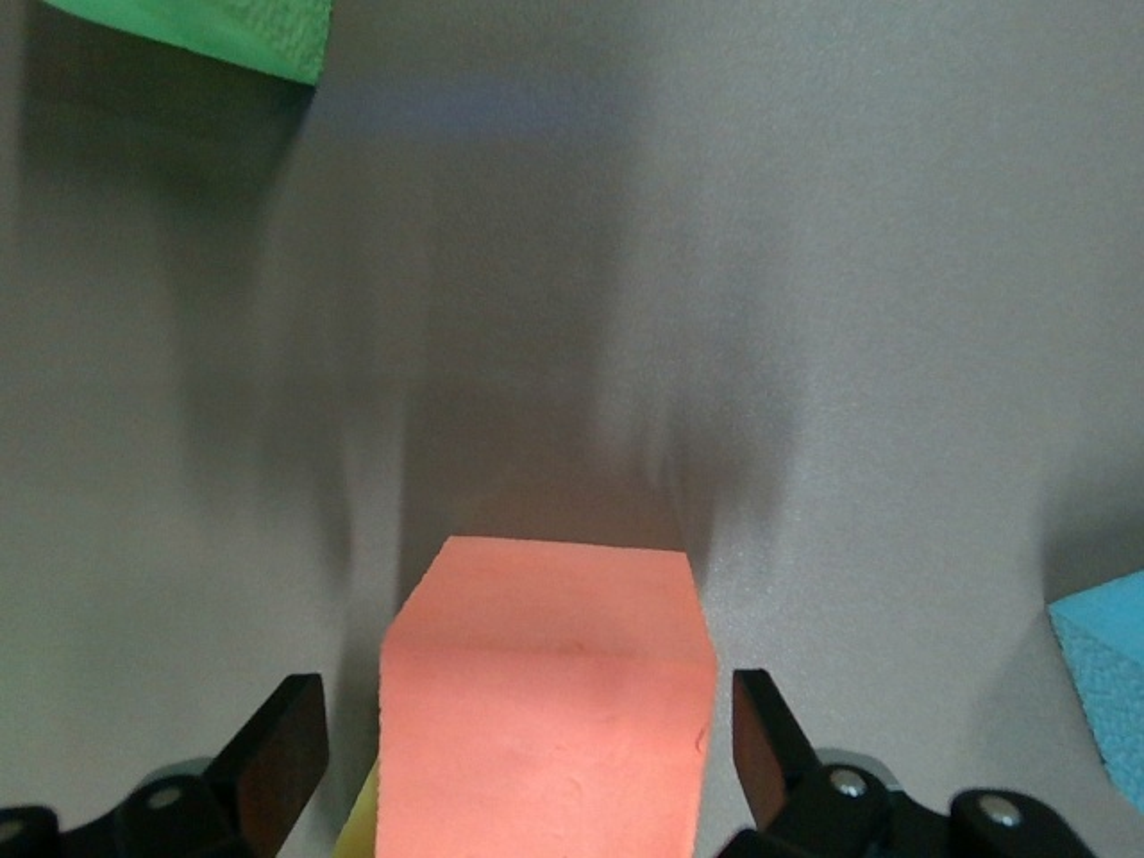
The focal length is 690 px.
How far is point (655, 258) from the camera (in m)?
0.17
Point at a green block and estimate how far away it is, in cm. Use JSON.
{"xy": [276, 36], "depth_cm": 13.6}
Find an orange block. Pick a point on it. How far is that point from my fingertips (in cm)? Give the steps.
Where the fingertips would meet: at (530, 683), depth ≈ 16.4 cm
Orange block: at (549, 665), depth ≈ 12.3 cm
Ahead = object depth − fingertip depth = 12.3 − 16.4 = -4.1 cm
Right of the fingertips ≈ 0.6 cm
Down from the fingertips ≈ -1.8 cm
Distance = √(ahead² + right² + down²) = √((-4.1)² + 0.6² + (-1.8)²) = 4.5 cm
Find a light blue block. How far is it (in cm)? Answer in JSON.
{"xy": [1098, 624], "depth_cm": 16.4}
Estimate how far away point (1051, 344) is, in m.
0.17
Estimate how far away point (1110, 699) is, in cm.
16.5
